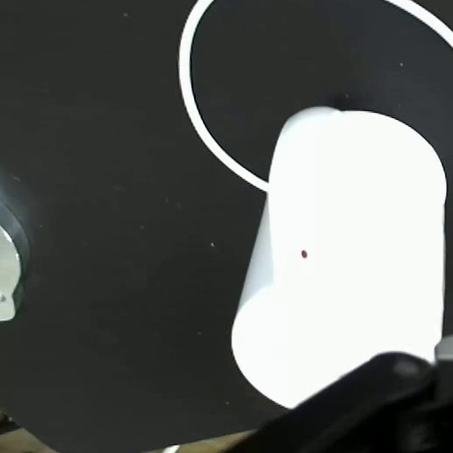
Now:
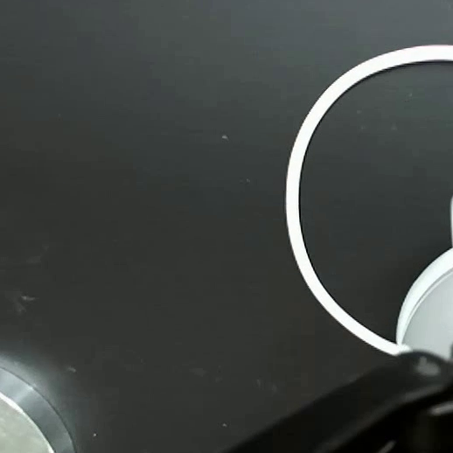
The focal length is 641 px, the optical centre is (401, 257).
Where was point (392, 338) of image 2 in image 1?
[265, 177]
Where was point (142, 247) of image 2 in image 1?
[64, 94]
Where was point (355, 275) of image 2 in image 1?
[237, 132]
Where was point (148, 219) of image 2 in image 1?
[66, 74]
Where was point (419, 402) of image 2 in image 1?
on the gripper
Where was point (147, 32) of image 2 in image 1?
out of view
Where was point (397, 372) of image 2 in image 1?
on the gripper
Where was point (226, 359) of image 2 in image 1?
[140, 182]
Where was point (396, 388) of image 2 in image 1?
on the gripper
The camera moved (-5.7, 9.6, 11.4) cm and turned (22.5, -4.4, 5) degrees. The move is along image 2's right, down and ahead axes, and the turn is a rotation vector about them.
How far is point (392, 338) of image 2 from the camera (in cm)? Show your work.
Same point in image 1: (265, 177)
Lens distortion: small
Without the rotation = (265, 177) rotated by (-22.5, 4.4, -5) degrees = (317, 443)
Disparity in y = 443 − 338 = 105 px
Pixels from centre = 443 − 257 = 186 px
Depth = (focal length × move down − pixels from centre × move ahead) ÷ disparity = (641 × 9.6 − 186 × 11.4) ÷ 105 = (6153.6 − 2120.4) ÷ 105 = 4033.2 ÷ 105 = 38.4 cm
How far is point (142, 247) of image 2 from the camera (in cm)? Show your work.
Same point in image 1: (64, 94)
Lens distortion: small
Without the rotation = (64, 94) rotated by (-22.5, 4.4, -5) degrees = (127, 377)
Disparity in y = 377 − 247 = 130 px
Pixels from centre = 377 − 257 = 120 px
Depth = (focal length × move down − pixels from centre × move ahead) ÷ disparity = (641 × 9.6 − 120 × 11.4) ÷ 130 = (6153.6 − 1368) ÷ 130 = 4785.6 ÷ 130 = 36.8 cm
